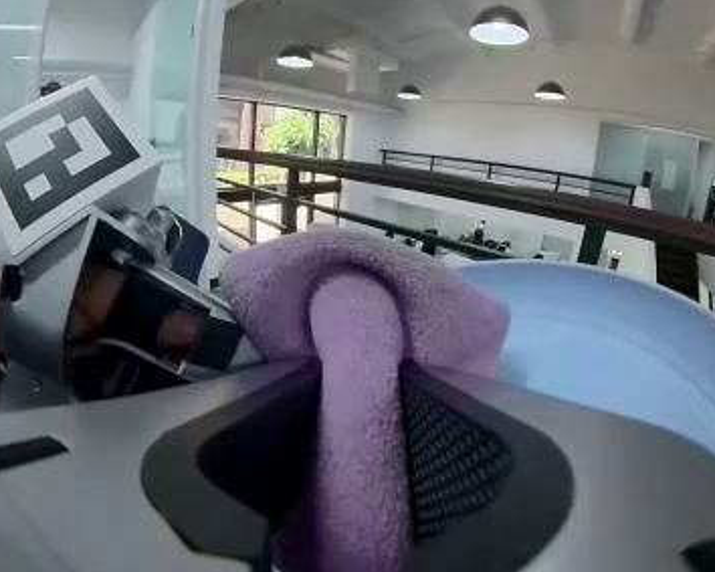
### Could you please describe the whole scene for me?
A gripper holds a fuzzy purple cloth in the foreground, with a light blue rounded object to the right and a device bearing a black-and-white square marker to the left. Behind them is a bright indoor space with dark railings, white walls and dome-shaped ceiling lamps. Greenery is visible through a window.

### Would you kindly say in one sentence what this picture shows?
The picture shows a close-up view of a gripper holding a purple cloth in a bright, open building with railings and hanging lamps.

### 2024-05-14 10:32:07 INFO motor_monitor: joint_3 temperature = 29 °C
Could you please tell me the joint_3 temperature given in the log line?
The log line gives a joint_3 temperature of 29 °C.

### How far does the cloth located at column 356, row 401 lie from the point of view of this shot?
Estimated at 0.11 m.

